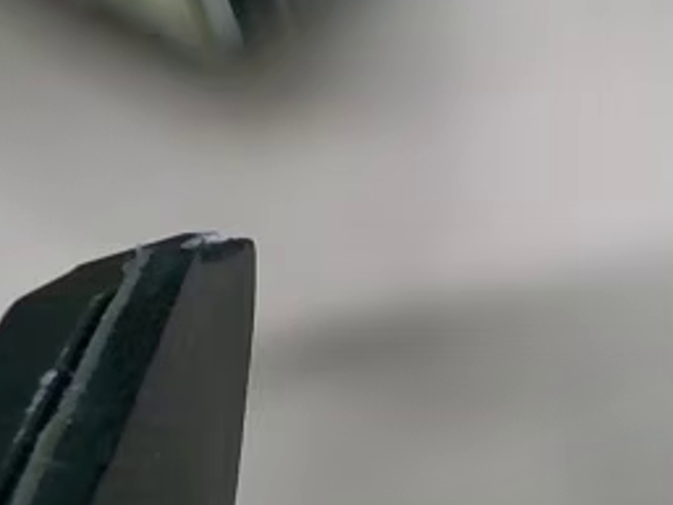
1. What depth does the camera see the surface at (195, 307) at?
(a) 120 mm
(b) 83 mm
(b) 83 mm
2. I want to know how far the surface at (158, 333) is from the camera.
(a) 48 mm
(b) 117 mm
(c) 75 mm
(c) 75 mm
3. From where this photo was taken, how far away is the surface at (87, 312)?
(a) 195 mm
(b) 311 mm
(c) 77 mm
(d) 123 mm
(c) 77 mm
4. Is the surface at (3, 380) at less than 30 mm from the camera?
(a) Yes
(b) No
(b) No
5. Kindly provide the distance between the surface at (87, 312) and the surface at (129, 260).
10 mm
